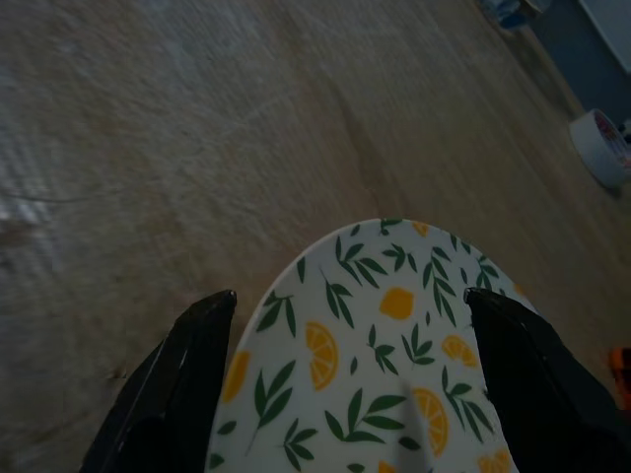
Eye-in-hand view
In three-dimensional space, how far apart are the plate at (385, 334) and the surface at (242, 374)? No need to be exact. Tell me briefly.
The Euclidean distance from the plate at (385, 334) to the surface at (242, 374) measures 7 centimetres.
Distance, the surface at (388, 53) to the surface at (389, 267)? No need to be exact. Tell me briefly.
Measured in 3D, the distance from the surface at (388, 53) to the surface at (389, 267) is 16 centimetres.
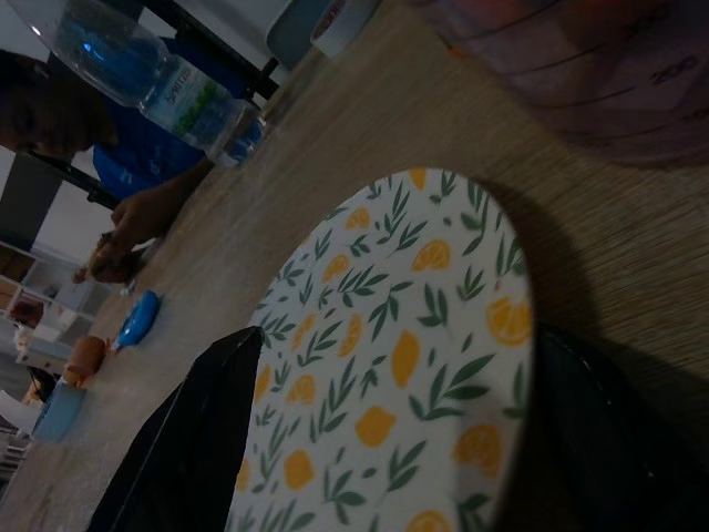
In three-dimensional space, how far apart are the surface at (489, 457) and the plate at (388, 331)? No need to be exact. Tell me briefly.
The Euclidean distance from the surface at (489, 457) to the plate at (388, 331) measures 7 centimetres.
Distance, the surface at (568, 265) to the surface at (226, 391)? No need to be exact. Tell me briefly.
Measured in 3D, the distance from the surface at (568, 265) to the surface at (226, 391) is 9 centimetres.
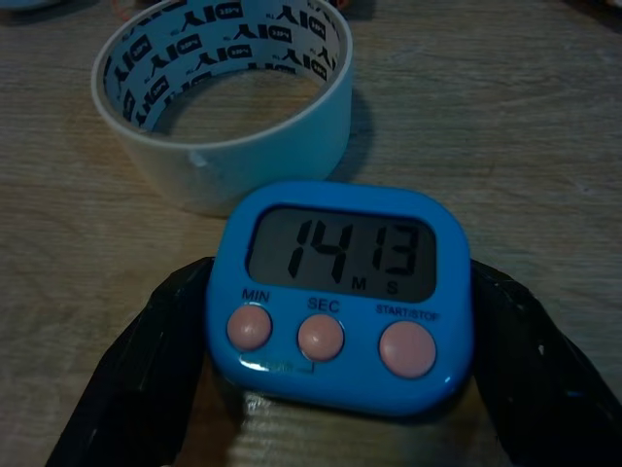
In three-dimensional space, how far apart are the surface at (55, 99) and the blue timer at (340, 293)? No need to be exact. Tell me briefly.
The Euclidean distance from the surface at (55, 99) to the blue timer at (340, 293) measures 16 centimetres.
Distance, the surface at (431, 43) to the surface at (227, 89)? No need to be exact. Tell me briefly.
Measured in 3D, the distance from the surface at (431, 43) to the surface at (227, 89) is 9 centimetres.
